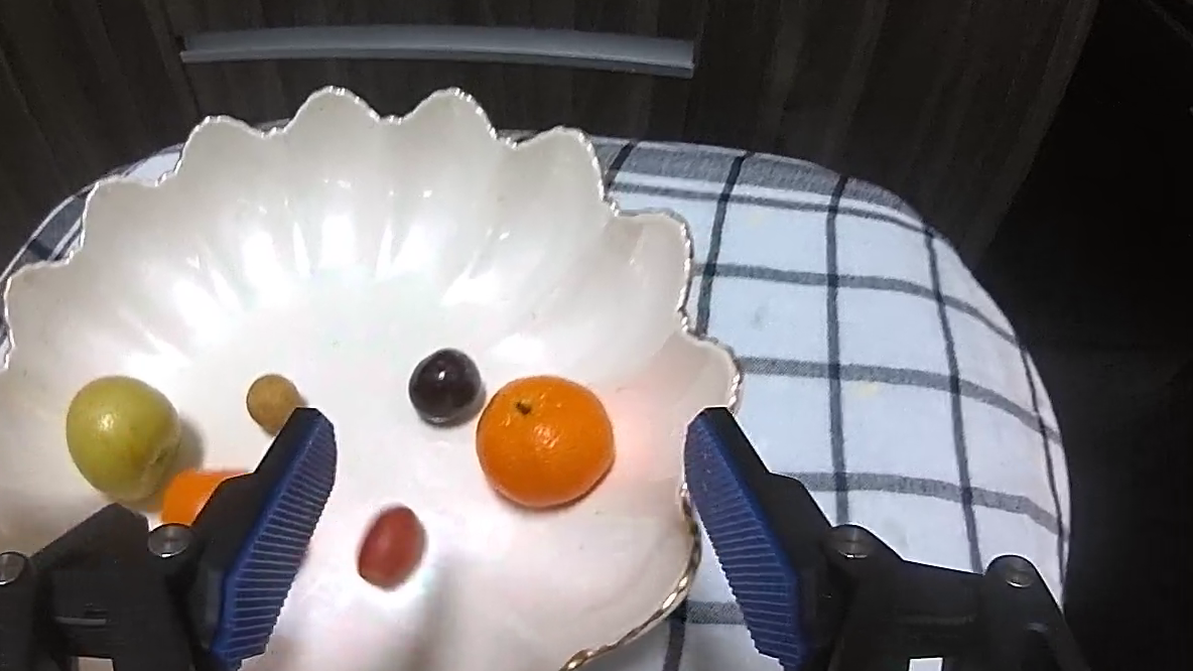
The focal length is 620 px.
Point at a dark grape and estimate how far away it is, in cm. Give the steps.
Pixel: (444, 386)
Endpoints: (413, 405), (479, 372)
Span in pixels = √((479 - 413)² + (405 - 372)²) = 74 px
Real span ≈ 2.8 cm
Distance = focal length · real span / span in pixels = 620 · 2.8 / 74 = 23.5 cm
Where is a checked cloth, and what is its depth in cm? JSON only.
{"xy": [855, 320], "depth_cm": 25.9}
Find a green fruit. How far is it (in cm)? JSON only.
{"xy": [122, 436], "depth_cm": 18.3}
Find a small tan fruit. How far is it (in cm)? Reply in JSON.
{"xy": [273, 398], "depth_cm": 22.2}
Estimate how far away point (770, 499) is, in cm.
8.2
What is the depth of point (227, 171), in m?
0.279
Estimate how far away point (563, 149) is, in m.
0.254
